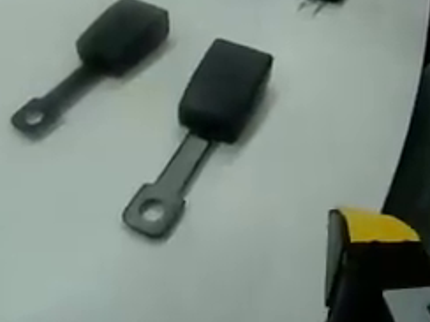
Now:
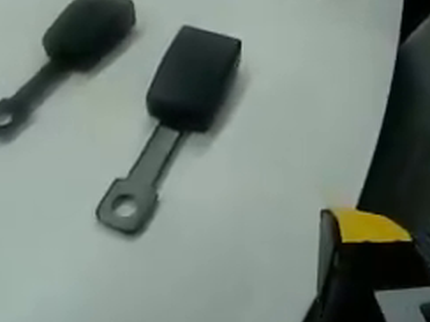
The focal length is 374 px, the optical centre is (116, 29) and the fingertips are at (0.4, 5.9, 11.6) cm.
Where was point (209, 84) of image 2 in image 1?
[240, 97]
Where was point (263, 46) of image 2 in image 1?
[293, 63]
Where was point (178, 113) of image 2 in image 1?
[208, 123]
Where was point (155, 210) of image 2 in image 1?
[182, 216]
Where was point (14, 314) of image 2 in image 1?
[32, 311]
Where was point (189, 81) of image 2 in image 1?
[220, 93]
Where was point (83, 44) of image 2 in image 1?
[117, 51]
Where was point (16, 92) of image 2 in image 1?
[47, 93]
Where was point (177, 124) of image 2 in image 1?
[206, 134]
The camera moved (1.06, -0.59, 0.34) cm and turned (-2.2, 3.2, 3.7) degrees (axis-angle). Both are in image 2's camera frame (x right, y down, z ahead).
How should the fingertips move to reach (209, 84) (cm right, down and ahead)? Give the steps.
In image 1: (240, 97)
Lens distortion: too large to triangulate
Depth by eye ≈ 23.8 cm
Right of the camera ≈ 6.1 cm
Down from the camera ≈ 3.6 cm
From the fingertips = (right, down, depth) - fingertips = (6.1, 3.6, 23.8) - (0.4, 5.9, 11.6) = (5.7, -2.3, 12.2) cm
Between the fingers? no
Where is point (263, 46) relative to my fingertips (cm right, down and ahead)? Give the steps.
In image 1: (293, 63)
Lens distortion: too large to triangulate
Depth by eye ≈ 29.8 cm
Right of the camera ≈ 12.4 cm
Down from the camera ≈ 1.4 cm
From the fingertips = (right, down, depth) - fingertips = (12.4, 1.4, 29.8) - (0.4, 5.9, 11.6) = (12.0, -4.5, 18.2) cm
Between the fingers? no
